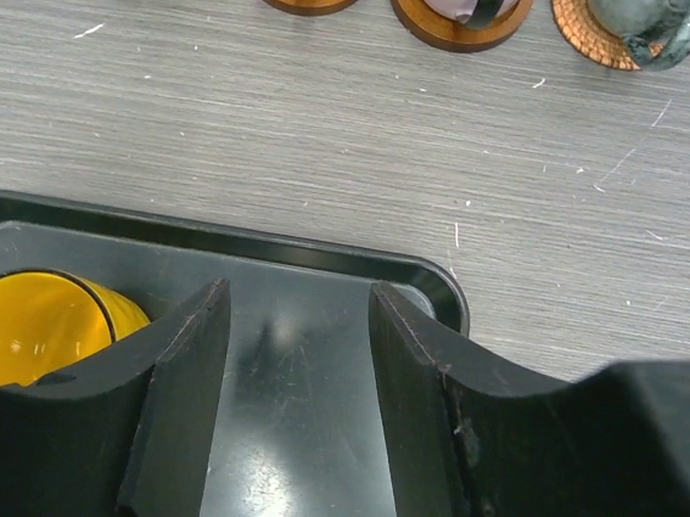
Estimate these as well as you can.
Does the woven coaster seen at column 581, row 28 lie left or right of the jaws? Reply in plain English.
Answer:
The side of the gripper that the woven coaster seen at column 581, row 28 is on is the right.
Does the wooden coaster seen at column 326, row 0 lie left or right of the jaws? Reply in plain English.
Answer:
The side of the gripper that the wooden coaster seen at column 326, row 0 is on is the right.
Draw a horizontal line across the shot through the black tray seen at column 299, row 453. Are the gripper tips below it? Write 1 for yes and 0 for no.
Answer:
0.
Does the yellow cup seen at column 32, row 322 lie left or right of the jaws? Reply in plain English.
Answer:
The side of the gripper that the yellow cup seen at column 32, row 322 is on is the left.
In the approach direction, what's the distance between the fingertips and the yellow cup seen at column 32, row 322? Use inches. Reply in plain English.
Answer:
Depth-wise, along the approach, the yellow cup seen at column 32, row 322 lies in front of the fingers by 2.3 in.
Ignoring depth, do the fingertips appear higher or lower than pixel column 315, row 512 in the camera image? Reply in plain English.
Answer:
In the camera image, the fingertips appear higher than pixel column 315, row 512.
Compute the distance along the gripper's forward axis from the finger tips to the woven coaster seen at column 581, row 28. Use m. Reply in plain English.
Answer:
Looking down the gripper's axis, the fingertips are behind the woven coaster seen at column 581, row 28 by 0.269 m.
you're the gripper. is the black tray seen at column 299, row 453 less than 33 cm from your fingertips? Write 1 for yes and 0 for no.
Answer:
1
